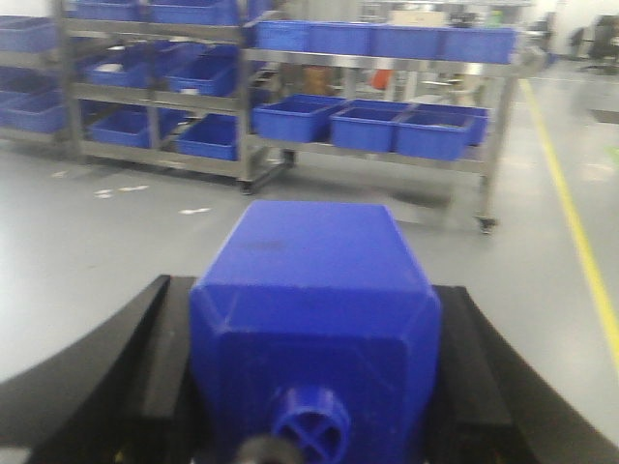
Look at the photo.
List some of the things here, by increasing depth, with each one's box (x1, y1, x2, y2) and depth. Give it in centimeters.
blue plastic bin: [441, 28, 517, 64], 236.9 cm
blue plastic bin: [396, 112, 474, 160], 242.0 cm
metal shelf rack: [244, 48, 521, 233], 246.1 cm
blue plastic bin: [370, 24, 443, 60], 249.8 cm
blue plastic bin: [331, 107, 401, 152], 259.9 cm
blue plastic bin: [308, 22, 375, 55], 260.9 cm
blue plastic bin: [256, 20, 310, 51], 272.6 cm
metal shelf rack: [55, 0, 288, 194], 309.7 cm
blue plastic bin: [166, 56, 237, 96], 328.9 cm
blue plastic bin: [176, 114, 237, 160], 348.0 cm

